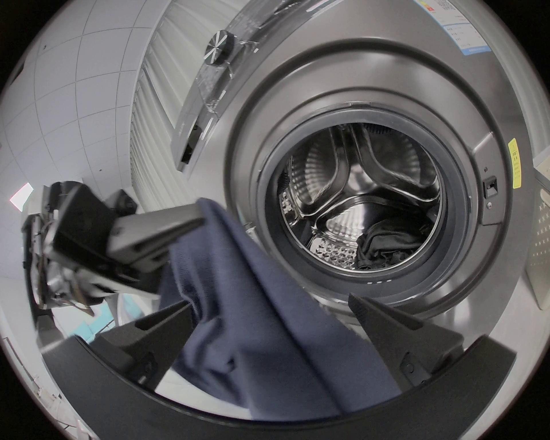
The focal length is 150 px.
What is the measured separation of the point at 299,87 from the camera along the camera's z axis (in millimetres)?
135

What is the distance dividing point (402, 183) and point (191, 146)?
0.539 m

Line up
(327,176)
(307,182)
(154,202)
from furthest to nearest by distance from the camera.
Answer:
(154,202)
(307,182)
(327,176)

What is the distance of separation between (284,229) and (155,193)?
252.6 centimetres

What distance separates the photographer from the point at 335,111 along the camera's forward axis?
129 mm

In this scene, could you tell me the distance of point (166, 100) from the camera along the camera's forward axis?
3.013 ft

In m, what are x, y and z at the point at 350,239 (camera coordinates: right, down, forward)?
(0.269, 0.074, 0.497)

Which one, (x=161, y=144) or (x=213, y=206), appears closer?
(x=213, y=206)

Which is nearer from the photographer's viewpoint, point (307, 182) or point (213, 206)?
point (213, 206)

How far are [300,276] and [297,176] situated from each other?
0.362 m

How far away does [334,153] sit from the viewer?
1.328 feet

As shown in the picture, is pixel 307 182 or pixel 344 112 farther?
pixel 307 182

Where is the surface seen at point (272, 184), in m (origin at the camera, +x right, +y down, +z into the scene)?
(-0.004, -0.056, 0.239)

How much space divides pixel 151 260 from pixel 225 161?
0.207 meters

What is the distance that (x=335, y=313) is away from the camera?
28.9cm

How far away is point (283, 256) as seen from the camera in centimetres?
29.3

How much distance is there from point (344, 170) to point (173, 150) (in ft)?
1.553

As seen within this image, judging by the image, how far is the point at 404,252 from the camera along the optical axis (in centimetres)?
25.7

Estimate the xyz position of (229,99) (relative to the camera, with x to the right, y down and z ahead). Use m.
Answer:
(-0.067, -0.175, 0.174)

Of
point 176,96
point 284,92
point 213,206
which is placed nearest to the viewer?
point 213,206

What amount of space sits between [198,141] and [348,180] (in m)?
0.407

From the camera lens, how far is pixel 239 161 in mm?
238

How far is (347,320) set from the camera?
0.274m
